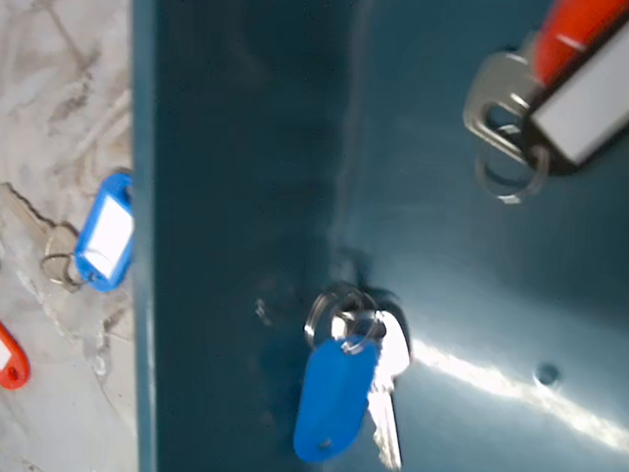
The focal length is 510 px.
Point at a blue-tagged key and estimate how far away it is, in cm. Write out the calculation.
Pixel: (339, 375)
Edge pixels: (302, 392), (366, 407)
Apparent span = √((366 - 302)² + (407 - 392)²) = 66 px
Actual span ≈ 2.0 cm
Distance from the camera = focal length · actual span / apparent span = 510 · 2.0 / 66 = 15.5 cm
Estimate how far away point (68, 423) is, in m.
0.233
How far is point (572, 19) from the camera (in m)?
0.112
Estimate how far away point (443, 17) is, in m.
0.127
